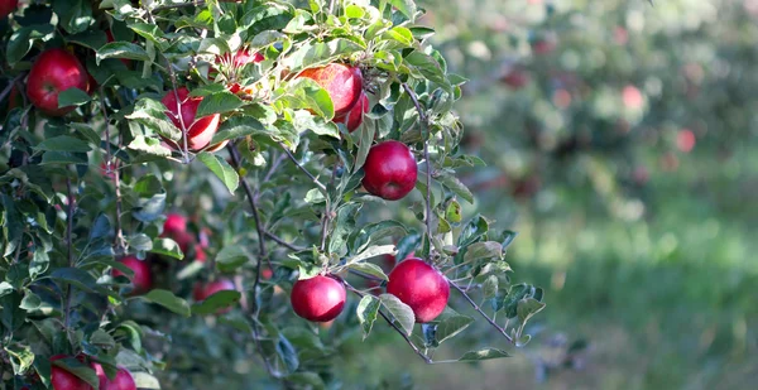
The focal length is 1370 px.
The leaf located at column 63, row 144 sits 158 cm from the camera.
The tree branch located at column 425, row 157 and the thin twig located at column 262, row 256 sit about 35 cm from each other.
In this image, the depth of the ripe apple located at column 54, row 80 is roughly 163 cm.
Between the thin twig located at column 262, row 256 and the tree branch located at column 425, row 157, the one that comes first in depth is the tree branch.
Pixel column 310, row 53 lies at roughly 145 cm from the camera.
